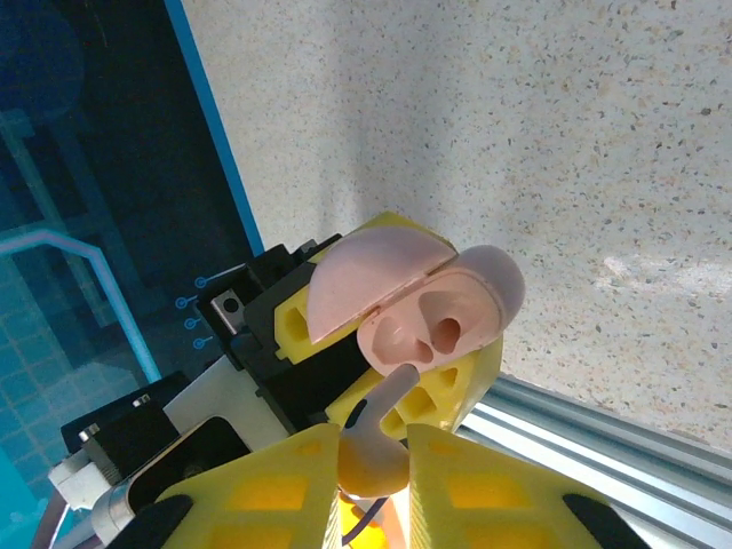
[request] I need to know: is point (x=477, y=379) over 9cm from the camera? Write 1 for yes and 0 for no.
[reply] 1
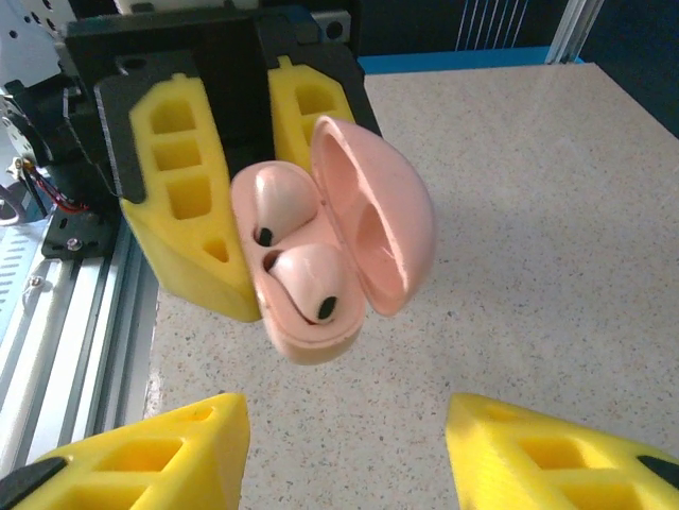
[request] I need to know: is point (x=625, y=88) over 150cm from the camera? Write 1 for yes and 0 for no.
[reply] 0
